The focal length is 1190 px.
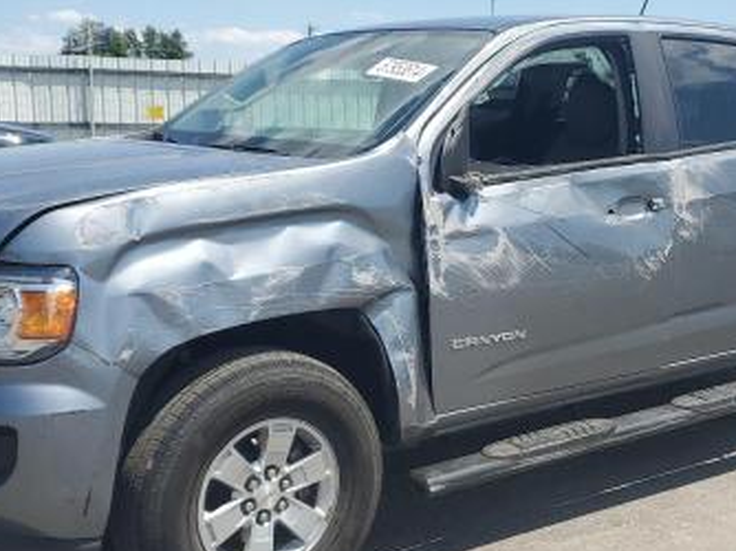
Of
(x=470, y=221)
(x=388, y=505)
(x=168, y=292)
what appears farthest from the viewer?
(x=388, y=505)

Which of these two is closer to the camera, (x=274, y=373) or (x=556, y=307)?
(x=274, y=373)

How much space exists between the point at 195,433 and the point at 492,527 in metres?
1.65

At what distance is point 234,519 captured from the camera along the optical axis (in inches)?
144

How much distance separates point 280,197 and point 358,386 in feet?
2.66

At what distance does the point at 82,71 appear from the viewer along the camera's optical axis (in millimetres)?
20897

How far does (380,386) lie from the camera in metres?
4.07

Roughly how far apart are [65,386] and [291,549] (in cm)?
96

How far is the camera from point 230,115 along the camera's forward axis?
4817 mm

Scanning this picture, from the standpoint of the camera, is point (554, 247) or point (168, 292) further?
point (554, 247)

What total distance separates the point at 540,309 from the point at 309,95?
48.9 inches

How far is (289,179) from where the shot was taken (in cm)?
374

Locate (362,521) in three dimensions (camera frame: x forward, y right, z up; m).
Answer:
(3.89, -0.02, -0.81)

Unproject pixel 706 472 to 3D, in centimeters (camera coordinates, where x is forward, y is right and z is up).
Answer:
(538, 156, -91)

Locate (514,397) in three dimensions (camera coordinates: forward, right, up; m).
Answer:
(4.34, 0.54, -0.45)

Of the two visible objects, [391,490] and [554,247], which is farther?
[391,490]

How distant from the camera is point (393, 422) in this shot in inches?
159

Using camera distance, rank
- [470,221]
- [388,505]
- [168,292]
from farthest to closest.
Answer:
[388,505] > [470,221] > [168,292]

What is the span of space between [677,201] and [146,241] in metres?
2.31

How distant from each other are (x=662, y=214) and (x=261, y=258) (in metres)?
1.85

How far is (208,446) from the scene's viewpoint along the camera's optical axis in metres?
3.50

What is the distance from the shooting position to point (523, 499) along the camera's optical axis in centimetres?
499

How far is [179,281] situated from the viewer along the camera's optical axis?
3.46 meters
